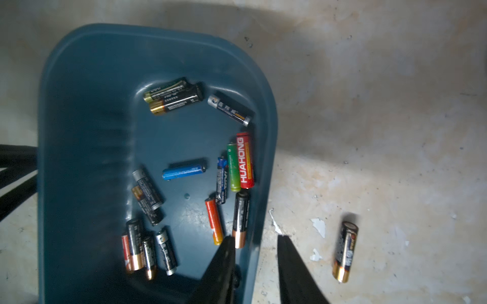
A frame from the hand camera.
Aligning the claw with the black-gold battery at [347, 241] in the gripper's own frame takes 82 millimetres to the right and 46 millimetres down.
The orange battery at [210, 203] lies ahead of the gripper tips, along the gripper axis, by 64 millimetres.
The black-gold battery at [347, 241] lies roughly 102 millimetres from the fingertips.
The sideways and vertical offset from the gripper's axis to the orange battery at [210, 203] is 41 millimetres to the left and 29 millimetres down.
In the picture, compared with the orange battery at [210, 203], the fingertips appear lower.
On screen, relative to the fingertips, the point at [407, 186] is higher.
